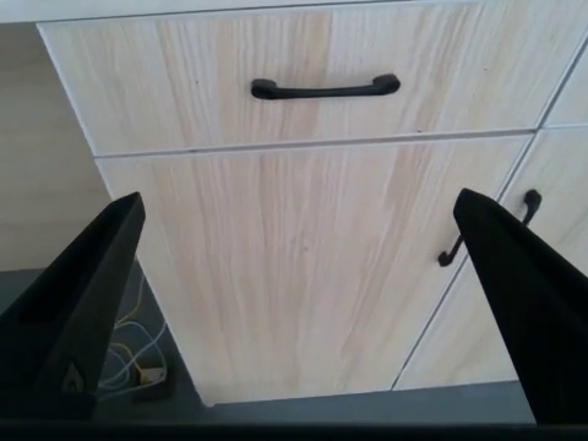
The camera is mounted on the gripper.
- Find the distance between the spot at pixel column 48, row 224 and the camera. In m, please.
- about 1.157 m
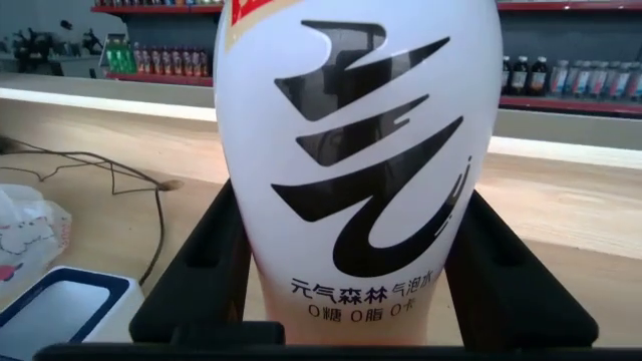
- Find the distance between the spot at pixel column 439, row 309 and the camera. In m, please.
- about 0.345 m
